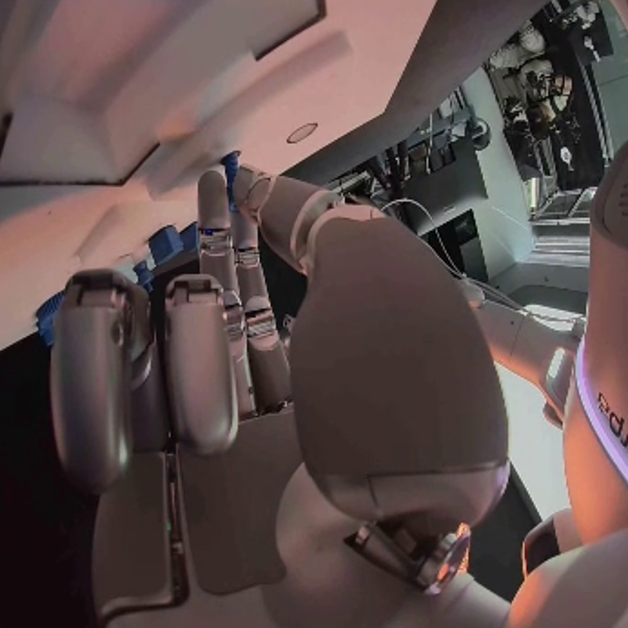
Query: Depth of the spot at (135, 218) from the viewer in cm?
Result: 11.1 centimetres from the camera.
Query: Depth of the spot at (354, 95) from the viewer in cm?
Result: 13.1 centimetres from the camera.
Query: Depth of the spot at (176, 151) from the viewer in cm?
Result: 8.8 centimetres from the camera.
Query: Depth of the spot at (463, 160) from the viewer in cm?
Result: 119.9 centimetres from the camera.
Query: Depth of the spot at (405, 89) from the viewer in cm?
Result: 18.9 centimetres from the camera.
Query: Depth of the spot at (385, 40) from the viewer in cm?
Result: 8.4 centimetres from the camera.
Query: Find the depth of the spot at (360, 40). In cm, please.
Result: About 7.7 centimetres.
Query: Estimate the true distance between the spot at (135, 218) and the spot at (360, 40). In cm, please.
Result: Just about 13.8 centimetres.
